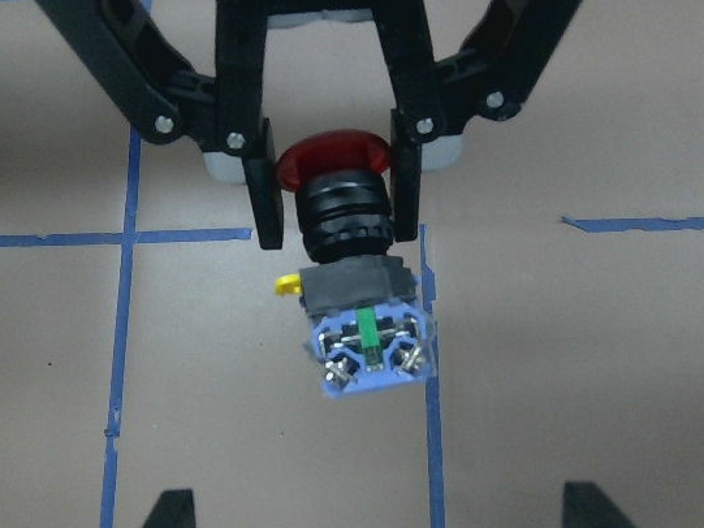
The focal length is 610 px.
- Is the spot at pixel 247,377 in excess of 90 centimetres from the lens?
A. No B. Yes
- A
